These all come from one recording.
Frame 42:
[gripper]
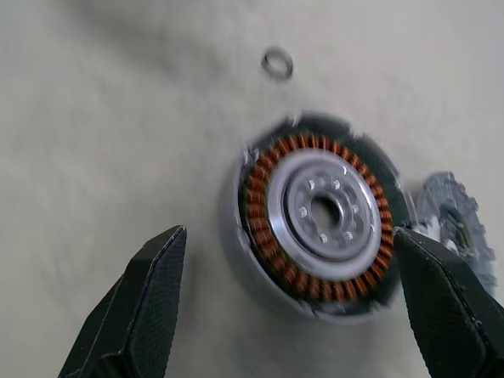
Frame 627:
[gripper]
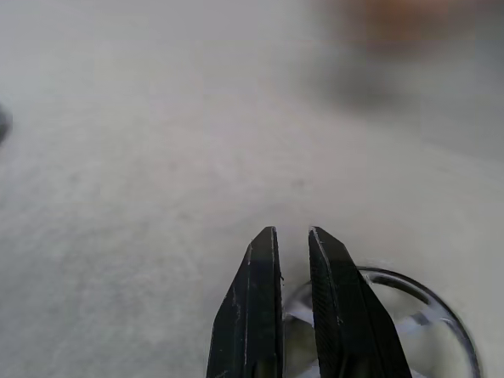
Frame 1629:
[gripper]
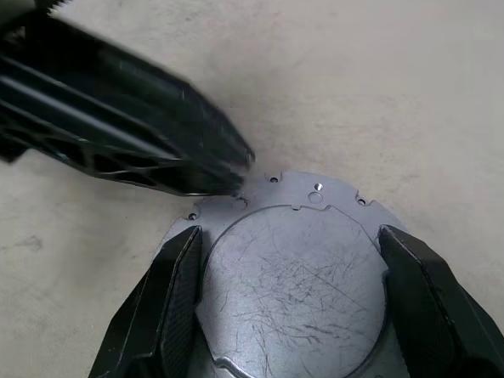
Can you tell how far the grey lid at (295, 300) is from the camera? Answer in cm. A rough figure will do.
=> Approximately 9 cm
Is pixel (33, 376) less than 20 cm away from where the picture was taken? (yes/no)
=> Yes
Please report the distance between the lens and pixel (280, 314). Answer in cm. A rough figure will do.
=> Approximately 9 cm
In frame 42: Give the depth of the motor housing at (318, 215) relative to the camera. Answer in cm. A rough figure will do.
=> Approximately 14 cm
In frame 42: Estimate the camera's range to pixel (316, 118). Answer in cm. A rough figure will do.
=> Approximately 16 cm
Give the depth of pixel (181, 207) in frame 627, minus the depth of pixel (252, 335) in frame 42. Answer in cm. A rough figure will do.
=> 9 cm
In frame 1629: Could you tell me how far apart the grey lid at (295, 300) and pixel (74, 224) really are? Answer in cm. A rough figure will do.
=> Approximately 10 cm
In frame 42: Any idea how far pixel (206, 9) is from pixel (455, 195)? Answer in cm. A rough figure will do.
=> Approximately 16 cm
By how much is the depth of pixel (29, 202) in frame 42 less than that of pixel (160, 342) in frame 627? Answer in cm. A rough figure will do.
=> 5 cm
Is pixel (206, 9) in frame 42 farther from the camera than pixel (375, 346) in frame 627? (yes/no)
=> Yes
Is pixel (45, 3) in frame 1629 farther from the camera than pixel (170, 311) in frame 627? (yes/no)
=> No
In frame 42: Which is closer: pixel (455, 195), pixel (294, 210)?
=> Pixel (294, 210)
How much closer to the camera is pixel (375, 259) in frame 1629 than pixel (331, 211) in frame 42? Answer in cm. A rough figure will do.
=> 4 cm
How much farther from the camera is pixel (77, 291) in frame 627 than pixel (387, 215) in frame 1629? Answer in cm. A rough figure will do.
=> 6 cm
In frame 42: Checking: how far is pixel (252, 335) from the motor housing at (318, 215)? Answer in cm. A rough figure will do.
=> Approximately 5 cm
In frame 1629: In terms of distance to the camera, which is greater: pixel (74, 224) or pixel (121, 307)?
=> Pixel (74, 224)
